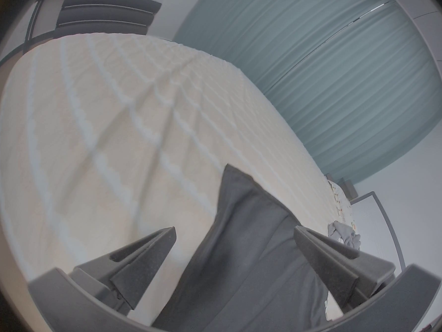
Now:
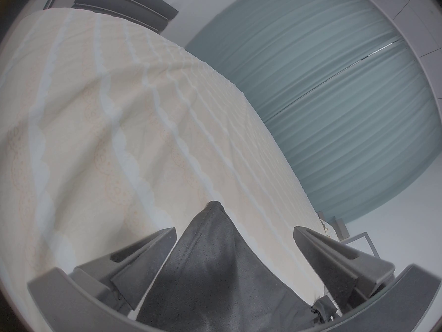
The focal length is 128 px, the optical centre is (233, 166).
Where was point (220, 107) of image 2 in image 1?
[221, 88]
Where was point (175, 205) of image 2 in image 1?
[208, 141]
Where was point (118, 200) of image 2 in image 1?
[184, 138]
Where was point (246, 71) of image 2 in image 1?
[240, 47]
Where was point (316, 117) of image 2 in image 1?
[313, 82]
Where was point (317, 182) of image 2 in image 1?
[322, 145]
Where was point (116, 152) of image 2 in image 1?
[177, 119]
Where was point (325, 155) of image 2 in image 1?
[327, 118]
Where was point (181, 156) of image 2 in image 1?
[206, 120]
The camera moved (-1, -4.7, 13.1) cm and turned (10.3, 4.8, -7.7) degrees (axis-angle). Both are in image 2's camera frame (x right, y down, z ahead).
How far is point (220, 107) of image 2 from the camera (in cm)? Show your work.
Match in image 1: (221, 88)
Lens distortion: too large to triangulate
Estimated depth ≈ 35.5 cm
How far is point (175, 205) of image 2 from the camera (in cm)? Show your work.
Match in image 1: (208, 141)
Lens distortion: small
Without the rotation = (208, 141) rotated by (-10.3, -4.8, 7.7) degrees = (199, 160)
Shift in y = 160 − 205 = -45 px
Pixels from centre = 160 − 166 = -6 px
Depth = (focal length × move down − pixels from centre × move ahead) ÷ shift = (128 × (-4.7) − (-6) × 13.1) ÷ (-45) = (-601.6 − (-78.6)) ÷ (-45) = -523 ÷ (-45) = 11.6 cm
